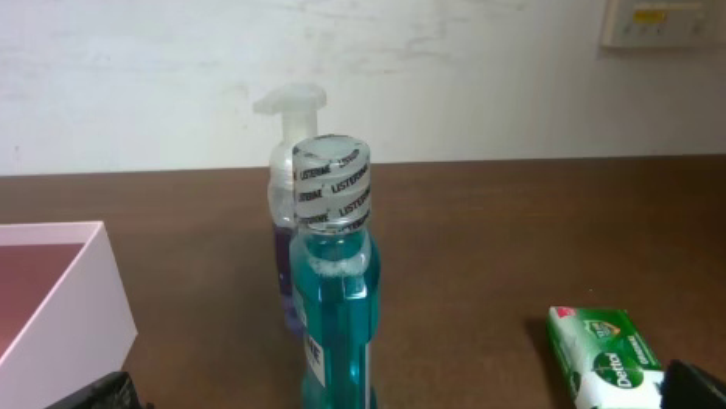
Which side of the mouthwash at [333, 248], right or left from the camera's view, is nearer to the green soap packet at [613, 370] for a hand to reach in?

right

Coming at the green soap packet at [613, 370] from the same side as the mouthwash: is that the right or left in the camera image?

left

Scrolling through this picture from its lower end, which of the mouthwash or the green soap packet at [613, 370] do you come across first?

the green soap packet

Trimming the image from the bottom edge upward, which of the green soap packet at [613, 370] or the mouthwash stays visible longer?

the mouthwash

